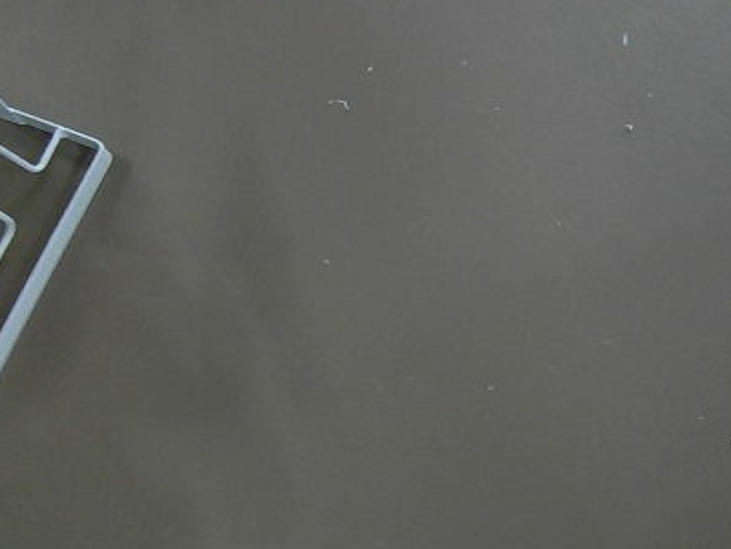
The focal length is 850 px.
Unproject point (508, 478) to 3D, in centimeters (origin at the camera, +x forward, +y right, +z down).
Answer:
(41.4, 7.0, 10.0)

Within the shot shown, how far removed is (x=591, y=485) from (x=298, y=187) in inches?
8.53

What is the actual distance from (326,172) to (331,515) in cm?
17.9

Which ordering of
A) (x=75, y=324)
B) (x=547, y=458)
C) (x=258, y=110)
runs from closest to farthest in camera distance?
(x=547, y=458)
(x=75, y=324)
(x=258, y=110)

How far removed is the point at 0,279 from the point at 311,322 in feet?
0.54

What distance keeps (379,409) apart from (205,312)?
10.3 centimetres

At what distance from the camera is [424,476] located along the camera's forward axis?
416mm

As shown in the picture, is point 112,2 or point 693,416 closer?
point 693,416

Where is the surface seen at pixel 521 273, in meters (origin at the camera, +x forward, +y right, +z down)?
(0.443, 0.082, 0.000)

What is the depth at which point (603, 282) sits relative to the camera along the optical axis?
43.9cm

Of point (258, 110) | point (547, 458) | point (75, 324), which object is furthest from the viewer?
point (258, 110)

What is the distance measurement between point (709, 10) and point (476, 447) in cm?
28.7

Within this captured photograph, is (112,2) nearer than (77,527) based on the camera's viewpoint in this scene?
No

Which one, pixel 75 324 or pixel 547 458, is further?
pixel 75 324

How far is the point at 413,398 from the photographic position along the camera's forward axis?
42.8cm

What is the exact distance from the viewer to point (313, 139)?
1.546 feet

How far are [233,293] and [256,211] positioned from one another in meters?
0.05

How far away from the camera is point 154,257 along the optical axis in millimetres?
457

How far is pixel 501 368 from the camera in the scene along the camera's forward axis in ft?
1.41

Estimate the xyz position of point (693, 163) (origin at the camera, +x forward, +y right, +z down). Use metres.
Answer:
(0.455, 0.180, -0.061)

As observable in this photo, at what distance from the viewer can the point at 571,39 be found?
481 mm

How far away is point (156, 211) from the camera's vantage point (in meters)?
0.46

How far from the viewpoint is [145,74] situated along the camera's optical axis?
1.602ft
